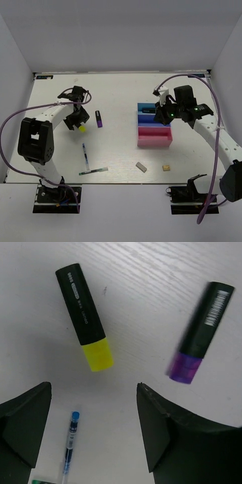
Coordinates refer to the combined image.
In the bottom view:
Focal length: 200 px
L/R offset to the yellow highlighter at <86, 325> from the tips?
0.8 centimeters to the left
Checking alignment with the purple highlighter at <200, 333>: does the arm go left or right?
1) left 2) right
2
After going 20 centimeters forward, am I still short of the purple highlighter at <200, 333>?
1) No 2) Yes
1
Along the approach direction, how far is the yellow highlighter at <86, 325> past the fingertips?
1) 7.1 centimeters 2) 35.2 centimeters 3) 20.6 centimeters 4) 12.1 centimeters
1
